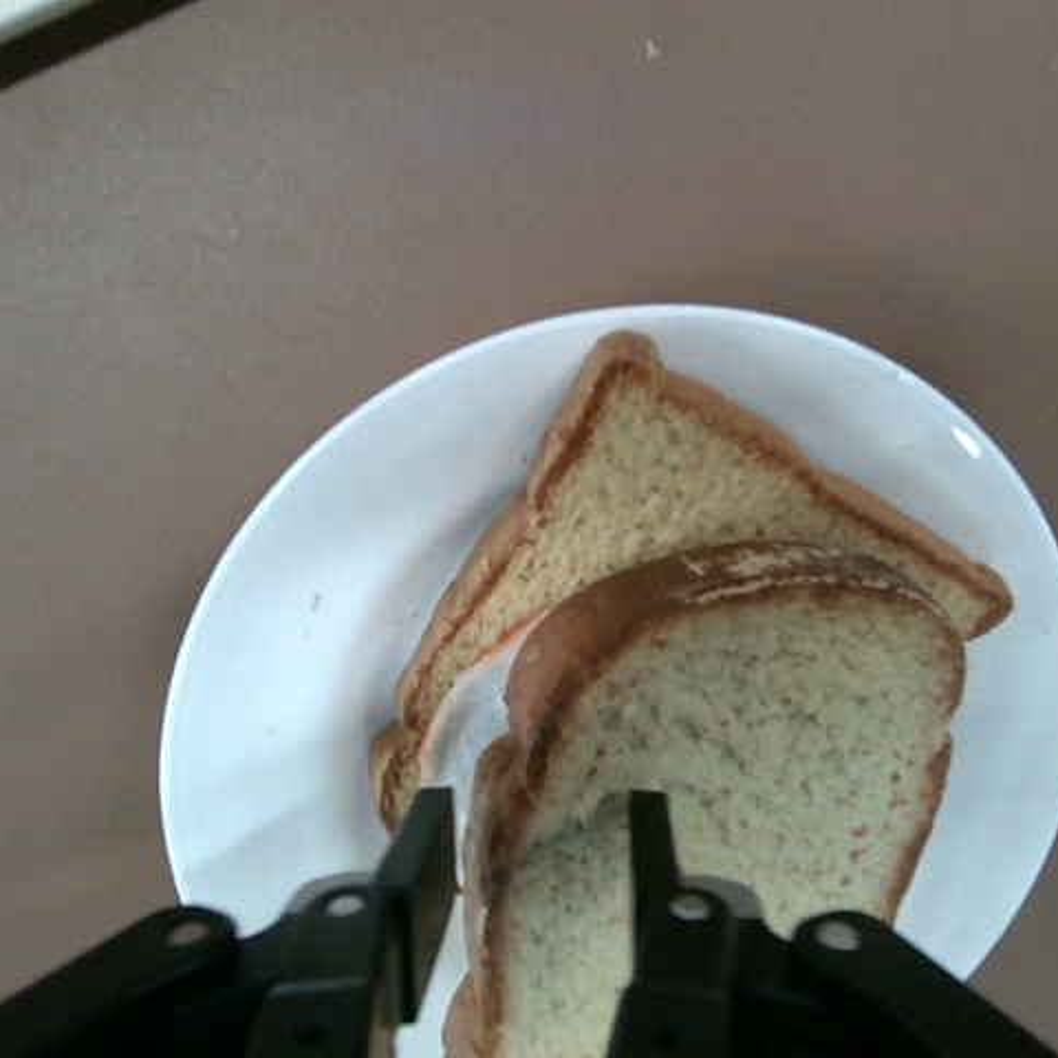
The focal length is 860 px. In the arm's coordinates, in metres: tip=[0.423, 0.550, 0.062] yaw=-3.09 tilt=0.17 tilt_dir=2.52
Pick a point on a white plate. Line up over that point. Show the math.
White plate: at (314, 664)
Going straight down, the gripper lands at: (546, 843)
Offset right in the picture ~ -0.050 m
Offset up in the picture ~ 0.022 m
Picture right, in the arm's axes = (cos(yaw), sin(yaw)) = (cos(-3.09), sin(-3.09)) = (-0.999, -0.052)
Picture up, in the arm's axes = (-sin(yaw), cos(yaw)) = (0.052, -0.999)
Move = offset right * picture right + offset up * picture up = -0.050 * (-0.999, -0.052) + 0.022 * (0.052, -0.999) = (0.051, -0.019) m
Target = tip + move = (0.423, 0.550) + (0.051, -0.019) = (0.474, 0.531) m
Length of the move = sqrt(0.051**2 + (-0.019)**2) = 0.054 m
Lined up already (within 0.02 m)? 0.054 >= 0.02, so no
